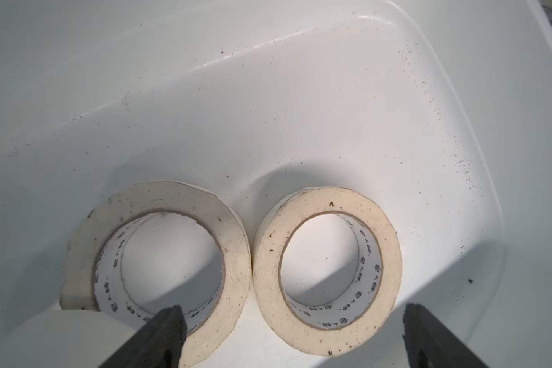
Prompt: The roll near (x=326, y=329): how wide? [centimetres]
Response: 11.3

